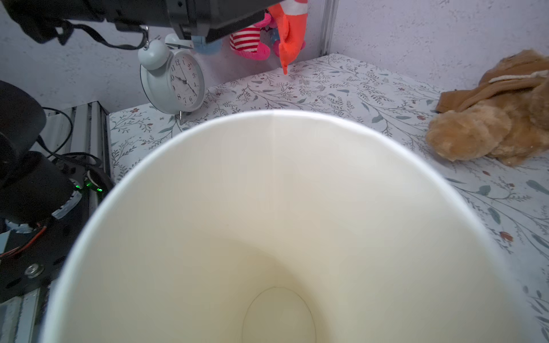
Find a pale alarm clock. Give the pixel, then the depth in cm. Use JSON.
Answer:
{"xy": [172, 80], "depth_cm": 34.6}

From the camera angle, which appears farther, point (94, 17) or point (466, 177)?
point (466, 177)

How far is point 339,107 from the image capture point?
423 millimetres

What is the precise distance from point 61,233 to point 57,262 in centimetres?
3.3

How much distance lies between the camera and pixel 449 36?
0.460 meters

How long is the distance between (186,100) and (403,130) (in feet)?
1.397

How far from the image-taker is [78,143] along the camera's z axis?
348 millimetres

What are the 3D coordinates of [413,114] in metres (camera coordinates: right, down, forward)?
(0.295, -0.103, 0.399)

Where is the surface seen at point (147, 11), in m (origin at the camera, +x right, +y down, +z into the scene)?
(-0.099, -0.116, 0.152)

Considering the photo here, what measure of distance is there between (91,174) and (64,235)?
0.078 meters

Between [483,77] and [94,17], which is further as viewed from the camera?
[483,77]

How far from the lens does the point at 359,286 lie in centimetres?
9.2

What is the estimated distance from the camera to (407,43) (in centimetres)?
53.0

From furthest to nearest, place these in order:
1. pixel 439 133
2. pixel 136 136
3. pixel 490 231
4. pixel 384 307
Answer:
1. pixel 136 136
2. pixel 439 133
3. pixel 490 231
4. pixel 384 307

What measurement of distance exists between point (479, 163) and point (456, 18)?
0.359 m

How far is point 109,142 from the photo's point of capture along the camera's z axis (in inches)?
13.88

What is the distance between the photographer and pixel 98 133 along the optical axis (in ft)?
1.218

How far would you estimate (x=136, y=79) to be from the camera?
47.3cm
